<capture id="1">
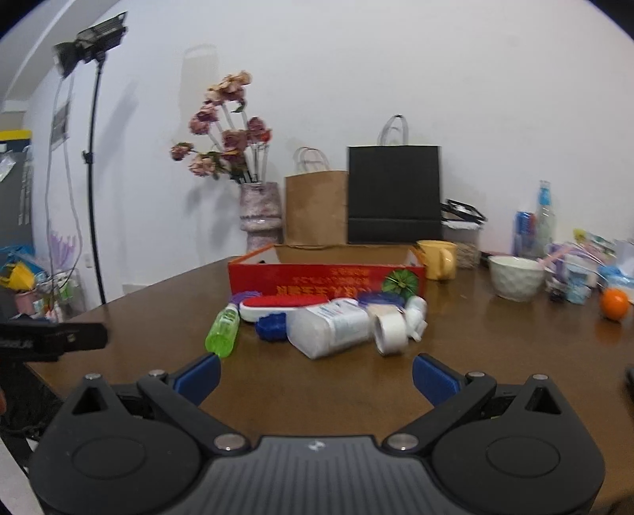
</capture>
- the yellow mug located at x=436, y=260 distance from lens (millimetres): 607
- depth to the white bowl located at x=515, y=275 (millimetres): 439
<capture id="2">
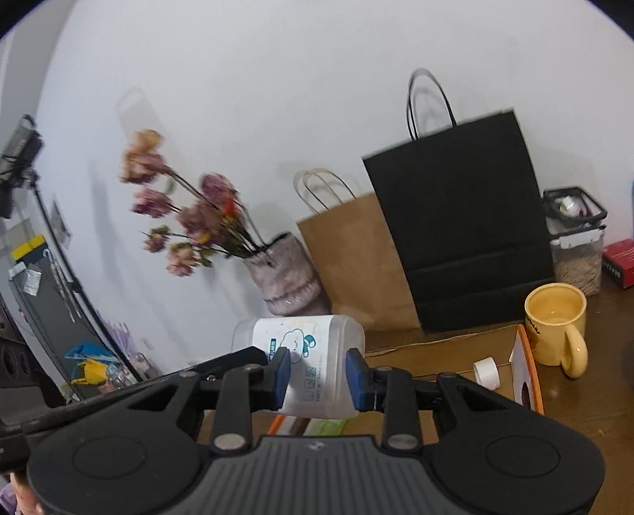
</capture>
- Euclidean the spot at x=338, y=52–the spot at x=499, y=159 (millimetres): 347
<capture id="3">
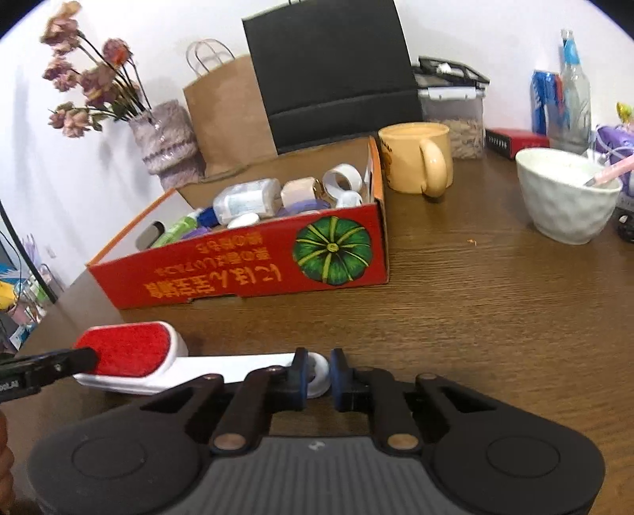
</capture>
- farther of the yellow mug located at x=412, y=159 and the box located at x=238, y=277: yellow mug
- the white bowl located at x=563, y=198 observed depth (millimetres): 174
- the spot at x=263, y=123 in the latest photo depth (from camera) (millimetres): 484
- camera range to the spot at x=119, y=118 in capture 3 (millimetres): 471
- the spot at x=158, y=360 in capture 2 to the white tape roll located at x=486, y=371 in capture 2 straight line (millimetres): 1761
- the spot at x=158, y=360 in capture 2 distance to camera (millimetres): 1573
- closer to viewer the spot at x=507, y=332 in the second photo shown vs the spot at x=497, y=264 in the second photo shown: spot at x=507, y=332 in the second photo shown
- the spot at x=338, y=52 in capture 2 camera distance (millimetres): 420
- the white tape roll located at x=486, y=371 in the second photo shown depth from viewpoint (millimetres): 320
